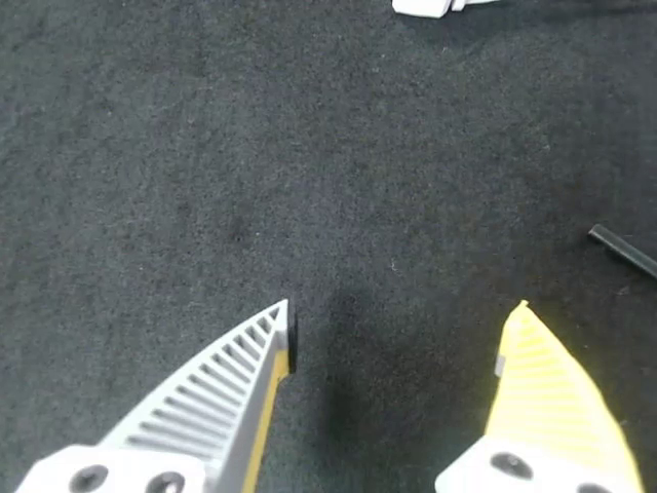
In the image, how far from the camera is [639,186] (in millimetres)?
162

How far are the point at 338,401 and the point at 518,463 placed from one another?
0.080 metres

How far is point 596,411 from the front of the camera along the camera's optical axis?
8.3 centimetres

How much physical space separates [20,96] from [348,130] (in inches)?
4.81

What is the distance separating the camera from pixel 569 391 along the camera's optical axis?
0.089 m

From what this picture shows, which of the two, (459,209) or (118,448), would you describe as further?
(459,209)

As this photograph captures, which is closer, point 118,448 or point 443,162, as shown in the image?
point 118,448

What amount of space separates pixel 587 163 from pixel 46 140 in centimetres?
19.2

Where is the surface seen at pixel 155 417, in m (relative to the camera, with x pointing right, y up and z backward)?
(-0.030, -0.033, -0.088)

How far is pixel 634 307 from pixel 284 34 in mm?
155

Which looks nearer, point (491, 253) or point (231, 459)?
point (231, 459)

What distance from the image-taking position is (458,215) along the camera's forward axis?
0.524 feet

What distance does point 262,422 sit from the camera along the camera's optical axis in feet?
0.326

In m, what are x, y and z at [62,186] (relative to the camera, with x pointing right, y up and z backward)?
(-0.089, 0.019, -0.164)

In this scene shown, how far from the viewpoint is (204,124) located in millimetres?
169

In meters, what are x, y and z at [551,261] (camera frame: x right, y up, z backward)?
(0.078, -0.007, -0.155)

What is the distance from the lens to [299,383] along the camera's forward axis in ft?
0.481

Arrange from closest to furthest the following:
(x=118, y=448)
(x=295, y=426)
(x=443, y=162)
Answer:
(x=118, y=448), (x=295, y=426), (x=443, y=162)

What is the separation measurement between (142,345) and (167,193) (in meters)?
0.052

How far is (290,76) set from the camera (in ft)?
0.570

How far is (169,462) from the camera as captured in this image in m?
0.074

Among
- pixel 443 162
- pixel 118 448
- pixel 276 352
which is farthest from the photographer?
pixel 443 162

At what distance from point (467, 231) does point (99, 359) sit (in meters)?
0.127
